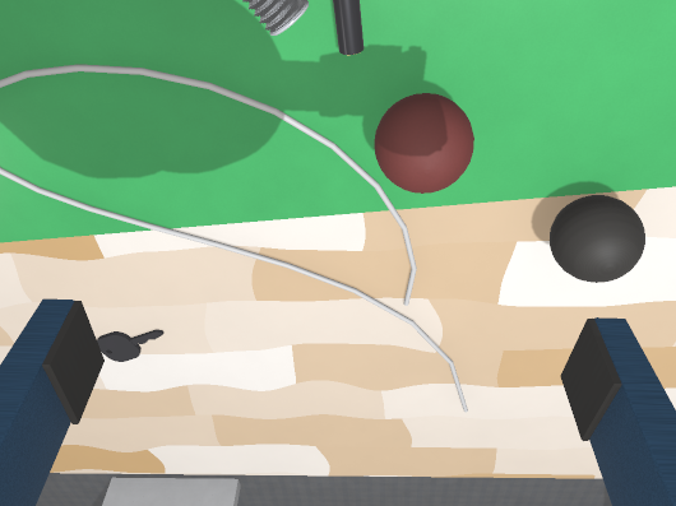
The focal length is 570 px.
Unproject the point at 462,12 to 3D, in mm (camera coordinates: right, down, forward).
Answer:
(50, -98, 230)

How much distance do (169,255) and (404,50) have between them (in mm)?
176

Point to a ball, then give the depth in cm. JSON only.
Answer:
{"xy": [424, 143], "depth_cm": 22.6}

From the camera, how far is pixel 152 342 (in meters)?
0.38

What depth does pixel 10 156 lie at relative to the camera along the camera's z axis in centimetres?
28.6

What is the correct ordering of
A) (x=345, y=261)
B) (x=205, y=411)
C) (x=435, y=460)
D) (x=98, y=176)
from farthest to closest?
1. (x=435, y=460)
2. (x=205, y=411)
3. (x=345, y=261)
4. (x=98, y=176)

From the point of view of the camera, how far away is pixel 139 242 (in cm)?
32.2

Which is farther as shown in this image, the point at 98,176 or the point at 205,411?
the point at 205,411

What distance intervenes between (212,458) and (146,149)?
0.30m

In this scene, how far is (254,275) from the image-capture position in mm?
336

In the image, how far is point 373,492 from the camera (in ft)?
6.90

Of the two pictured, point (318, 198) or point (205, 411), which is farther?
point (205, 411)

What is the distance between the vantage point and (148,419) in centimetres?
44.6

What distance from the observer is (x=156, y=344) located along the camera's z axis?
1.256 ft

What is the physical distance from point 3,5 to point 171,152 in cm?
9.0

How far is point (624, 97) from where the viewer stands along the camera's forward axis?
0.824ft

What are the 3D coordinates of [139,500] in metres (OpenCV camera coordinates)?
(-0.705, 0.879, 2.031)

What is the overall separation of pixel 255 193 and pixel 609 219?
17.1cm

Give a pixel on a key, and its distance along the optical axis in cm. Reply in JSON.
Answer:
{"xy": [125, 344], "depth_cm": 37.9}
